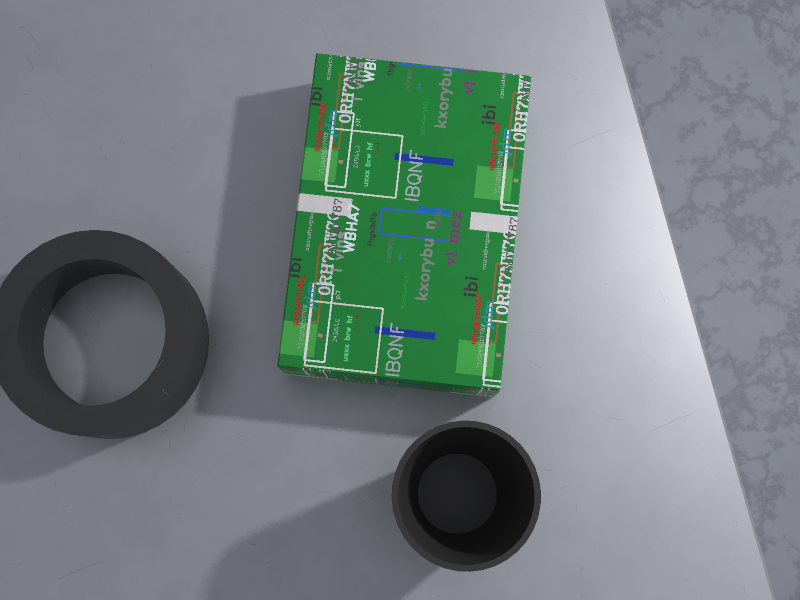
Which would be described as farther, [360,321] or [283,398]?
[283,398]

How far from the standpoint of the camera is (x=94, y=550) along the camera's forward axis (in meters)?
0.691

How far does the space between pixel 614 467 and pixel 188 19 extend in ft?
1.140

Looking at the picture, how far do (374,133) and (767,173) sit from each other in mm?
1013

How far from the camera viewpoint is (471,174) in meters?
0.669

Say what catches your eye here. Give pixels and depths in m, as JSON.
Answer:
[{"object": "box", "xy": [405, 225], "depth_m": 0.665}]

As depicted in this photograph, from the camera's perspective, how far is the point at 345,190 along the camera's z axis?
667 millimetres

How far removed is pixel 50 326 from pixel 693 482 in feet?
1.189

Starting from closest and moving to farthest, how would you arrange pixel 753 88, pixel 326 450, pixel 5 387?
pixel 5 387, pixel 326 450, pixel 753 88

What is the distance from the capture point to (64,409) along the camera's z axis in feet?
2.144

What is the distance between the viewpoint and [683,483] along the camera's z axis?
0.695 m

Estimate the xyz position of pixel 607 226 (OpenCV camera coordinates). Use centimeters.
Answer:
(11.6, -4.1, 71.5)

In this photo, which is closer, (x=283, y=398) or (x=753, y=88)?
(x=283, y=398)

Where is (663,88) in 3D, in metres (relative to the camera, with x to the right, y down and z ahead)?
(0.326, -0.262, 1.585)

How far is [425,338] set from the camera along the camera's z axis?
0.657m

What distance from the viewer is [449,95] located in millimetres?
674

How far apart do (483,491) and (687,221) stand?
37.17 inches

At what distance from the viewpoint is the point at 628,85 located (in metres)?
0.727
